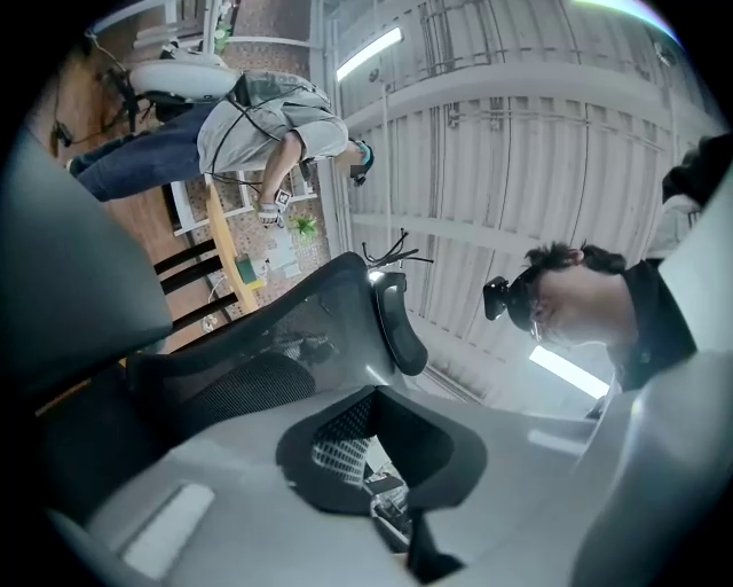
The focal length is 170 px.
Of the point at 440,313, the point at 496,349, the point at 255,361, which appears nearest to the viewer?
the point at 255,361

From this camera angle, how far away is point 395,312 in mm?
516

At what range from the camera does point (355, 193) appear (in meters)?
2.868

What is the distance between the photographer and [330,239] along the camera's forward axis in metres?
3.073

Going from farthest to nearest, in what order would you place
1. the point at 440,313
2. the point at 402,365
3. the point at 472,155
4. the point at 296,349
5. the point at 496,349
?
the point at 440,313 > the point at 496,349 > the point at 472,155 > the point at 402,365 > the point at 296,349

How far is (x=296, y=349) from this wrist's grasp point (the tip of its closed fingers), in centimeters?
24.1

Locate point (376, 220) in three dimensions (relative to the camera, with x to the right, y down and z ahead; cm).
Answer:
(8.9, -113.4, 247.0)

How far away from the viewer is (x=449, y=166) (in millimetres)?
1590

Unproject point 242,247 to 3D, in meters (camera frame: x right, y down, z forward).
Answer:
(-1.966, -0.755, 2.252)

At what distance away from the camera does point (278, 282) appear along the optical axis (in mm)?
2780

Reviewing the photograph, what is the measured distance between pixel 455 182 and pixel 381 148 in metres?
1.257

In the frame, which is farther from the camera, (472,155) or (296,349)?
(472,155)

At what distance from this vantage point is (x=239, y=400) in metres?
0.206

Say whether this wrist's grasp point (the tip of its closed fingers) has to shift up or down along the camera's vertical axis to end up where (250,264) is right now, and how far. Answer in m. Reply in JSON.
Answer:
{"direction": "up", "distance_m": 0.222}

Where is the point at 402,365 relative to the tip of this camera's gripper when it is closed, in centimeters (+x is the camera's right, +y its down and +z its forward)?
(9.3, 16.4, 40.8)

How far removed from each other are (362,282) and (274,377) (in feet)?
0.943

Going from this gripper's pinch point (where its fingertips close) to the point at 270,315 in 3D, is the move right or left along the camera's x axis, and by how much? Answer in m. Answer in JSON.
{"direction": "left", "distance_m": 0.174}

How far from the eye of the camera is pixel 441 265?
2213 mm

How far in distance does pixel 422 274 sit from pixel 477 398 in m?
2.235

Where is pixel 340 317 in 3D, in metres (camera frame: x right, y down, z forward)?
(-0.067, 0.047, 0.384)

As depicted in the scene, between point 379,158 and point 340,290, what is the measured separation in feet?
8.947

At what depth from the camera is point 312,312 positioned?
1.075 ft

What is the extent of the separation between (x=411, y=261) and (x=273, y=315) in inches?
99.13

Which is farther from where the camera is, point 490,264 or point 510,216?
point 490,264

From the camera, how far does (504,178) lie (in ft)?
4.065

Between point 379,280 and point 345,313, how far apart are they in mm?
140
